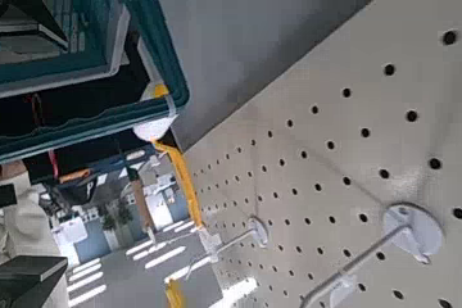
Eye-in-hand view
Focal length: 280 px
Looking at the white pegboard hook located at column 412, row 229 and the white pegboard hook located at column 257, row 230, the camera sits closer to the white pegboard hook located at column 412, row 229.
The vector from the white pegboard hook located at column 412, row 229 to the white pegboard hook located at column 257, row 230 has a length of 6.8 inches.
